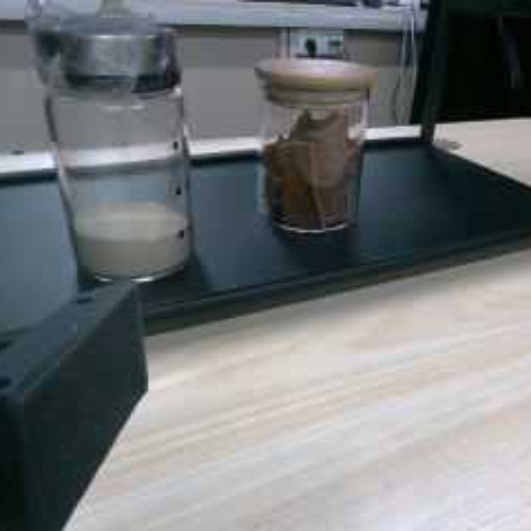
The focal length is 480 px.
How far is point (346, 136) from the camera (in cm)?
26.4
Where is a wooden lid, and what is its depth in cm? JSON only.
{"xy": [302, 74], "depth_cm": 24.7}
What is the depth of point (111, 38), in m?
0.18
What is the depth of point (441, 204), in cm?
33.7
